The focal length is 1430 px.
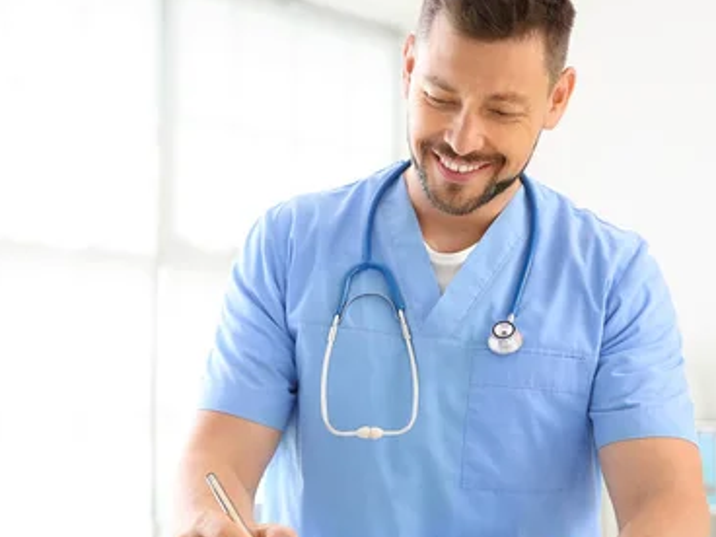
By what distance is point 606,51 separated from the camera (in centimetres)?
613

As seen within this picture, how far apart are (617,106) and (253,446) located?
15.0 feet

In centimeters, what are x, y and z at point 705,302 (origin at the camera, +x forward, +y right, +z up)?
(578, 140, -14)

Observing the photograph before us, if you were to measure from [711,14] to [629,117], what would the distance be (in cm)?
53

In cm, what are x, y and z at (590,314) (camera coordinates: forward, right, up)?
(179, 29, -6)

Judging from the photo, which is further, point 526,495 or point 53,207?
point 53,207

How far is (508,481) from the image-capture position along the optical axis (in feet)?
5.78

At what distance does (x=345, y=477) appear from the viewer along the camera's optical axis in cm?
178

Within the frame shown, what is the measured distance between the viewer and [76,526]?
455 centimetres

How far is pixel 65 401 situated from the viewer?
452 centimetres

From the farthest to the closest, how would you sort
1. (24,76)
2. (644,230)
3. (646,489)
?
(644,230) > (24,76) > (646,489)

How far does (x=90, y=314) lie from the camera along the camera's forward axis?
15.2 ft

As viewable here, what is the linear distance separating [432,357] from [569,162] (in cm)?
451

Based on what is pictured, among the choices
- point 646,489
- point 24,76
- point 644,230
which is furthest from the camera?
point 644,230

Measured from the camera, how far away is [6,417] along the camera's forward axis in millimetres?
4326

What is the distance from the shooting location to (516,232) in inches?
74.2

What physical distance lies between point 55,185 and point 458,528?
9.88ft

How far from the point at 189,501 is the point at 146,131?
11.0 feet

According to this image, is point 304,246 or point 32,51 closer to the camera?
point 304,246

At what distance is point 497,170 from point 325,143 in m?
3.93

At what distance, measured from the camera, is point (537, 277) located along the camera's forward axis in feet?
6.01

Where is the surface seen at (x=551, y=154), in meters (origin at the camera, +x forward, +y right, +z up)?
(6.25, 0.84, 0.49)
